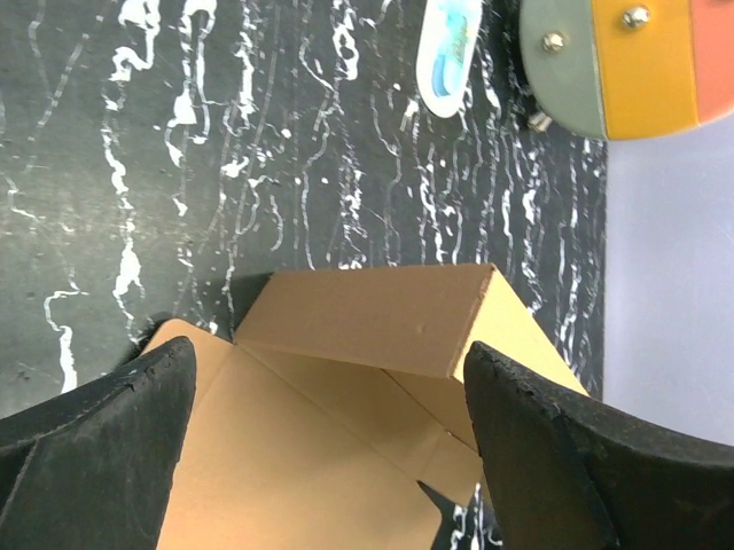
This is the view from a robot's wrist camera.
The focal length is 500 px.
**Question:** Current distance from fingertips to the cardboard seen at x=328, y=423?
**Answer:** approx. 28 centimetres

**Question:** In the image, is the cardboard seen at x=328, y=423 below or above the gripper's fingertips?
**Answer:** below

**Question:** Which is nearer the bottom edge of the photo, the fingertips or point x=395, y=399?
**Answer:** point x=395, y=399

